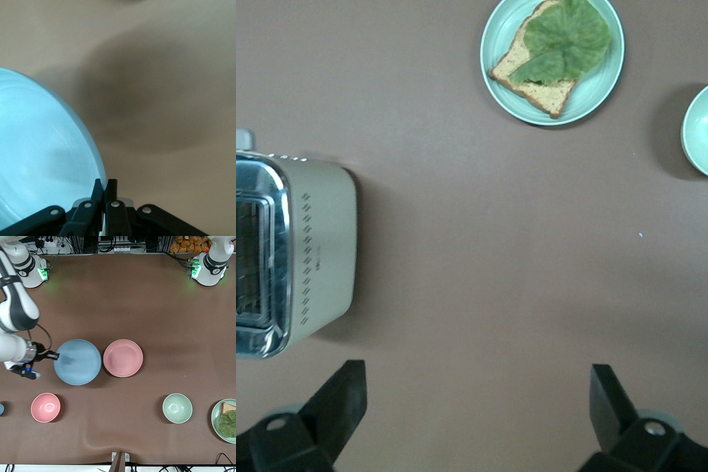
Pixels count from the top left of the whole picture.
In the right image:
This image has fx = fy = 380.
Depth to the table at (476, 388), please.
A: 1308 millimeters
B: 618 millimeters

B

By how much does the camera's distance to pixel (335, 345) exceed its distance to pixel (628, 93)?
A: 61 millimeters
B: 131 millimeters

B

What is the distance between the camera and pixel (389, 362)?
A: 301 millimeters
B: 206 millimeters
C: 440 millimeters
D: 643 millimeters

D

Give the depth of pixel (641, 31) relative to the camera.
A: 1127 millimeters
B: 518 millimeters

B

